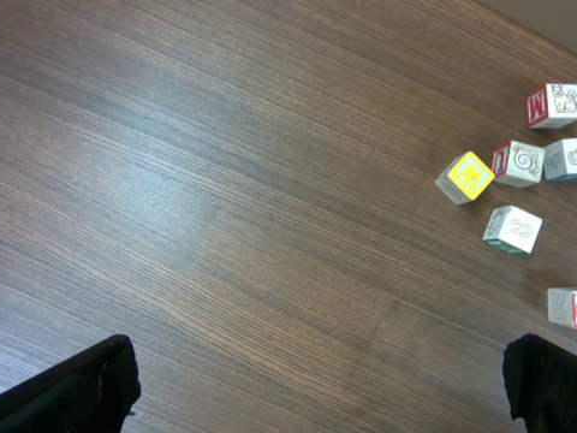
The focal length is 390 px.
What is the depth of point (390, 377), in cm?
32.1
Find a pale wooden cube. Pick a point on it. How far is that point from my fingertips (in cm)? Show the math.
Where the fingertips would meet: pixel (324, 355), depth ~ 9.5 cm
Pale wooden cube: pixel (517, 156), depth ~ 31.9 cm
Ahead = object depth - fingertip depth = 31.9 - 9.5 = 22.4 cm
Right of the fingertips ~ 15.7 cm
Down from the fingertips ~ -8.4 cm
Total distance = sqrt(ahead**2 + right**2 + down**2) = sqrt(22.4**2 + 15.7**2 + (-8.4)**2) = 28.6 cm
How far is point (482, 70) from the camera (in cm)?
35.9
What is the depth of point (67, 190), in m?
0.316
